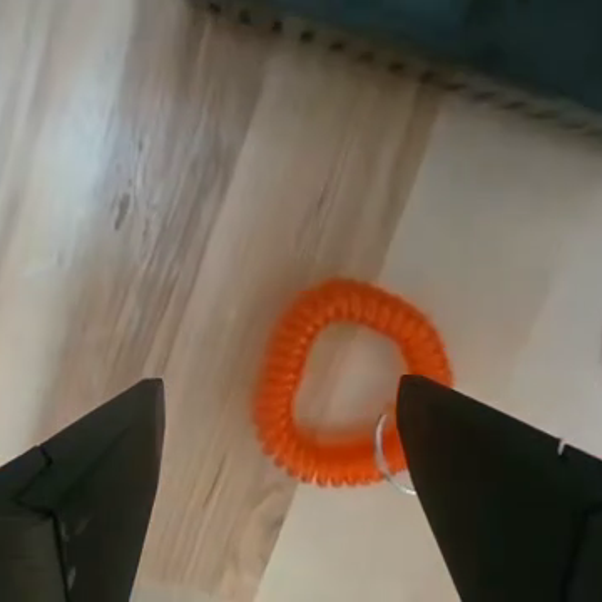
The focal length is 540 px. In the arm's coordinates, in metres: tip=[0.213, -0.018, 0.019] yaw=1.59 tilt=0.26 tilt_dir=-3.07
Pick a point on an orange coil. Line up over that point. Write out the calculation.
Orange coil: pixel (326, 462)
Going straight down, the gripper lands at: (281, 370)
Gap right in the picture ≈ 0.013 m
Gap up in the picture ≈ -0.025 m
Picture right, in the arm's axes = (cos(yaw), sin(yaw)) = (cos(1.59), sin(1.59)) = (-0.019, 1.000)
Picture up, in the arm's axes = (-sin(yaw), cos(yaw)) = (-1.000, -0.019)
Move = gap right * picture right + gap up * picture up = 0.013 * (-0.019, 1.000) + (-0.025) * (-1.000, -0.019) = (0.025, 0.013) m
Target = tip + move = (0.213, -0.018) + (0.025, 0.013) = (0.238, -0.005) m
Length of the move = sqrt(0.025^2 + 0.013^2) = 0.028 m
Lined up to begin with (within 0.02 m)? 0.028 >= 0.02, so no
